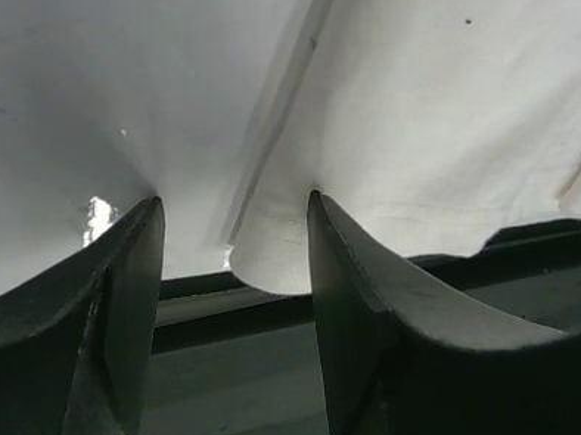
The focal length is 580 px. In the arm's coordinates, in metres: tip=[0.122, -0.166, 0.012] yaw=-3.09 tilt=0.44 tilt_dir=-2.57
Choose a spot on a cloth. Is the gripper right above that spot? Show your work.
Cloth: at (503, 74)
Spot straight below the gripper: (219, 190)
Error right in the image: about 0.084 m
Error up in the image: about 0.020 m
Image right, in the arm's axes = (cos(yaw), sin(yaw)) = (cos(-3.09), sin(-3.09)) = (-0.999, -0.052)
Image up, in the arm's axes = (-sin(yaw), cos(yaw)) = (0.052, -0.999)
Move = error right * image right + error up * image up = 0.084 * (-0.999, -0.052) + 0.020 * (0.052, -0.999) = (-0.083, -0.024) m
Goal = tip + move = (0.122, -0.166) + (-0.083, -0.024) = (0.039, -0.190) m
Distance to move = sqrt((-0.083)^2 + (-0.024)^2) = 0.086 m
Lined up (within 0.02 m)? 0.086 >= 0.02, so no
